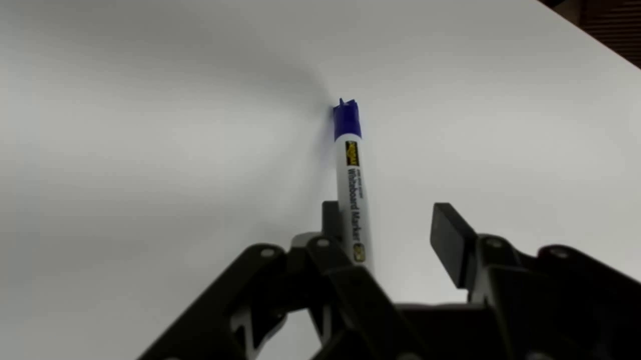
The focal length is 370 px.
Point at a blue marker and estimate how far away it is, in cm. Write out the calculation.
Position in the image: (350, 179)
Opposite edges: (337, 187), (364, 184)
Apparent size = sqrt((364 - 337)**2 + (187 - 184)**2) = 27 px
Actual size ~ 1.3 cm
Distance = focal length * actual size / apparent size = 370 * 1.3 / 27 = 17.8 cm
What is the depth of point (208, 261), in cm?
19.0
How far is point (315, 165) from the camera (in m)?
0.222
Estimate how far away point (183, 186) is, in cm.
19.0
